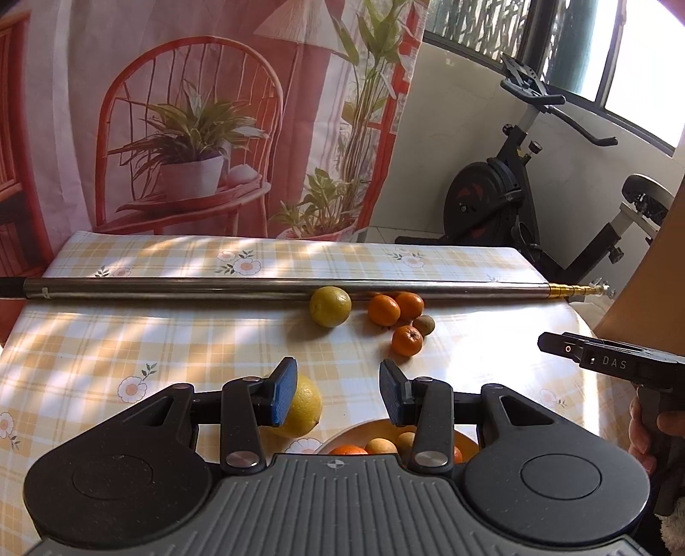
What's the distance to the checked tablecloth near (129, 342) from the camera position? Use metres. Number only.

0.292

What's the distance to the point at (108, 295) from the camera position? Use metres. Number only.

0.318

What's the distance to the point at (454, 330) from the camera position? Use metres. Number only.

0.411

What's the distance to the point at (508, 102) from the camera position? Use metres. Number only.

1.246

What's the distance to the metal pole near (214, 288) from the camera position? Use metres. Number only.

0.356

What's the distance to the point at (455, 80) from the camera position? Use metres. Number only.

1.195

